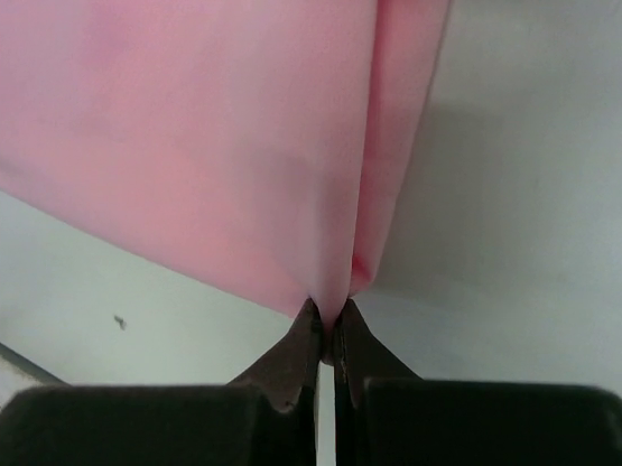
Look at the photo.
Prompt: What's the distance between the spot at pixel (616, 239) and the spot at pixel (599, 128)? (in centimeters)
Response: Approximately 3 cm

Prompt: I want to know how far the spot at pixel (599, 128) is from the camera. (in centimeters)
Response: Approximately 10 cm

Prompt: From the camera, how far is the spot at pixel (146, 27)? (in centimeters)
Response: Approximately 16 cm

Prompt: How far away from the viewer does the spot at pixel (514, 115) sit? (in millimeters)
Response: Approximately 107 mm

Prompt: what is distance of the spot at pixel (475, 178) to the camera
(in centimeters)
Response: Approximately 12 cm

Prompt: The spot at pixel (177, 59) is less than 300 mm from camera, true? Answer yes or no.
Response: Yes

